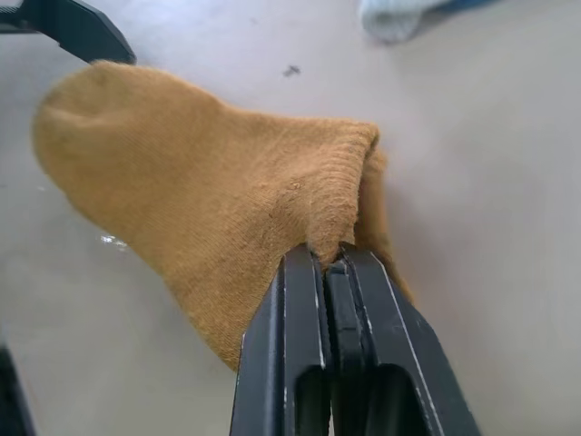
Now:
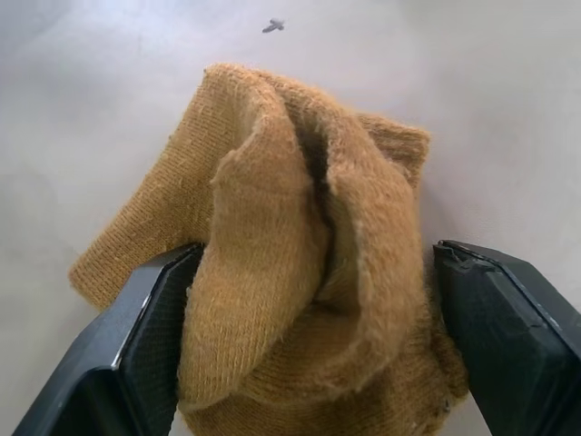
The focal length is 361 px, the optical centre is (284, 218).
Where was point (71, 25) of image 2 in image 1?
hidden
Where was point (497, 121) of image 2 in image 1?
[449, 150]
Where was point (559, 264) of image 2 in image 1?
[488, 250]
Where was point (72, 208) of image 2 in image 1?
hidden
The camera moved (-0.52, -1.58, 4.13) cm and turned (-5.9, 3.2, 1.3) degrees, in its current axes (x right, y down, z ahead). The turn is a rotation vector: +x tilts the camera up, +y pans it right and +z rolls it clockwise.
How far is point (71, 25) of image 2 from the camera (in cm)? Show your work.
Match in image 1: hidden, so can't triangulate
Estimated depth ≈ 15.9 cm
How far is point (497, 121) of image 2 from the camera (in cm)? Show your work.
Match in image 1: (449, 150)
Lens distortion: small
Without the rotation = (449, 150) rotated by (5.9, -3.2, -1.3) degrees = (427, 109)
Shift in x = 427 − 497 = -70 px
Pixels from centre = 427 − 284 = 143 px
Depth = (focal length × move right − pixels from centre × move ahead) ÷ shift = (361 × (-0.52) − 143 × 4.13) ÷ (-70) = (-187.72 − 590.59) ÷ (-70) = -778.31 ÷ (-70) = 11.1 cm
